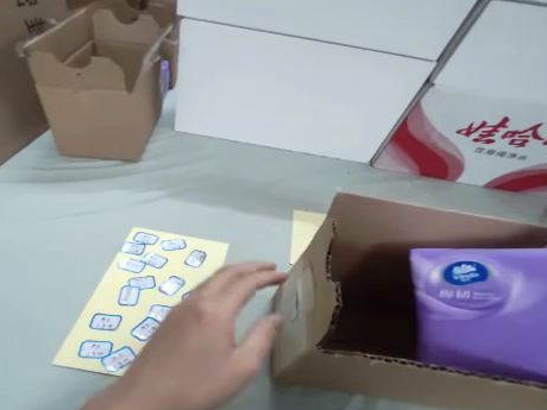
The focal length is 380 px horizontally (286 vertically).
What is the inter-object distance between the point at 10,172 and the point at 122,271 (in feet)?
0.847

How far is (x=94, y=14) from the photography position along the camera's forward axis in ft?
1.841

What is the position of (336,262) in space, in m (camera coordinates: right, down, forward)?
(0.050, 0.063, 0.314)

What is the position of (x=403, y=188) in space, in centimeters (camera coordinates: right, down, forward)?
(20.4, -3.4, 63.5)

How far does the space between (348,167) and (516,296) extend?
44.6cm

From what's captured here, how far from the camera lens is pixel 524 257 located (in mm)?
228

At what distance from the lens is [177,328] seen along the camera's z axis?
0.205 metres

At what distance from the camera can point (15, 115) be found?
0.484 meters

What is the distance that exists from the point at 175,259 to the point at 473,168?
1.730 ft

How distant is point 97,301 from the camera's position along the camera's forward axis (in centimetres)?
35.2

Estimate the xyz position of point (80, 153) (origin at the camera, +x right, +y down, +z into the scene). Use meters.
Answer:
(-0.280, -0.097, 0.516)

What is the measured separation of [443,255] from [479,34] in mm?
410

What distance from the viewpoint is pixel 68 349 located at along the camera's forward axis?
313 millimetres

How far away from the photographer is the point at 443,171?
2.227 feet

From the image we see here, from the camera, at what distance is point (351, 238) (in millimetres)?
306

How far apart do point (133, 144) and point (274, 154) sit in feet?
0.739

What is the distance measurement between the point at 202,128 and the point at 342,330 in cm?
46.4

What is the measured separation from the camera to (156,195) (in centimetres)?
50.0
